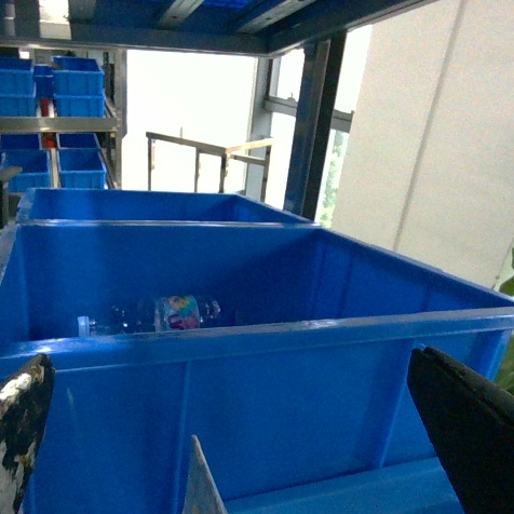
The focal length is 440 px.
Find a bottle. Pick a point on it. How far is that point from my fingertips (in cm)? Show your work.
Where the fingertips would meet: pixel (237, 364), depth ≈ 10.0 cm
Bottle: pixel (177, 312), depth ≈ 58.9 cm
Ahead = object depth - fingertip depth = 58.9 - 10.0 = 48.9 cm
Right of the fingertips ≈ -3.9 cm
Down from the fingertips ≈ 4.0 cm
Distance = sqrt(ahead^2 + right^2 + down^2) = sqrt(48.9^2 + (-3.9)^2 + 4.0^2) = 49.2 cm
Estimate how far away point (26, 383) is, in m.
0.085
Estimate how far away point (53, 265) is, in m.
0.583
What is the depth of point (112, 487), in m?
0.304
